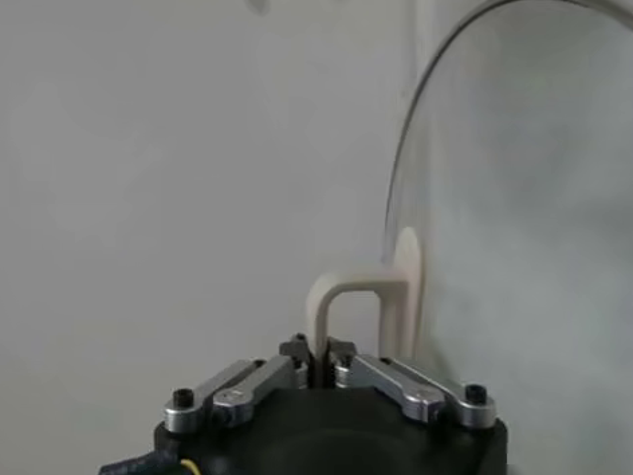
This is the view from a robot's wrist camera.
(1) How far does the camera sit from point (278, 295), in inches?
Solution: It's 25.4 in away.
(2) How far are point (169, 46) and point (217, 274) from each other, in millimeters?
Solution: It comes to 316 mm.
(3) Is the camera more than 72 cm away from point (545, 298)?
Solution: No
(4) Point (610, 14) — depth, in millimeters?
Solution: 229 mm, roughly.
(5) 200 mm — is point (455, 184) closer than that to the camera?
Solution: No
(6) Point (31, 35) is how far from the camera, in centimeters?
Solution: The camera is 55.6 cm from point (31, 35).
